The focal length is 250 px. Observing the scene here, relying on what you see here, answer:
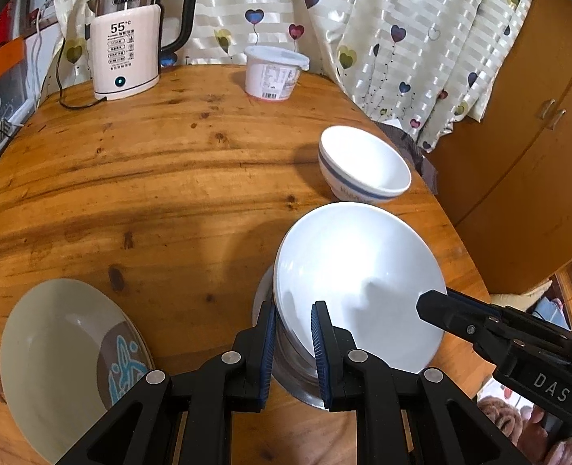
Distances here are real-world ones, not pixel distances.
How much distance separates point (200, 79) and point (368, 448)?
57.3 centimetres

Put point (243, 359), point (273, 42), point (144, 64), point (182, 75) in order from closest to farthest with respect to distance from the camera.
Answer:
point (243, 359) → point (144, 64) → point (182, 75) → point (273, 42)

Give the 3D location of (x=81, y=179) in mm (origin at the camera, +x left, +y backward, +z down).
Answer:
(249, -221, -69)

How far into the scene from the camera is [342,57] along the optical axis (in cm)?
60.0

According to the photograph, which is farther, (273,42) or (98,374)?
(273,42)

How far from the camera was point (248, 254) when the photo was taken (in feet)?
0.728

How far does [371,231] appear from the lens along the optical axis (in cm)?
16.3

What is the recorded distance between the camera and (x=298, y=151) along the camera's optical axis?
332mm

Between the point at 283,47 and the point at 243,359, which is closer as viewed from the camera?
the point at 243,359

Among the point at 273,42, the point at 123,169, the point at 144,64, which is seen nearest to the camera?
the point at 123,169

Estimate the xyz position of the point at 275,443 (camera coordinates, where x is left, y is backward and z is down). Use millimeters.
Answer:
(9, -133, 153)

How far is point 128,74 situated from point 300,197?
0.391 meters

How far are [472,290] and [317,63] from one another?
66.6cm

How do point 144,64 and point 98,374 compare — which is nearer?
point 98,374

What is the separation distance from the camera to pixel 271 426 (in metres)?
0.141

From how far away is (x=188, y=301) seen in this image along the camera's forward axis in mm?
184

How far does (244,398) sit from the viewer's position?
6.4 centimetres

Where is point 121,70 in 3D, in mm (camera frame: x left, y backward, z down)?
(291, -297, -292)

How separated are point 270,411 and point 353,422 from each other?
70mm

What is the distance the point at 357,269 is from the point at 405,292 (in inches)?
1.50

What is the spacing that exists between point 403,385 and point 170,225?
0.730ft

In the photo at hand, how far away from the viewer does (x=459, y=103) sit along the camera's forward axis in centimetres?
66.2

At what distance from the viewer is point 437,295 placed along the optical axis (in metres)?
0.122
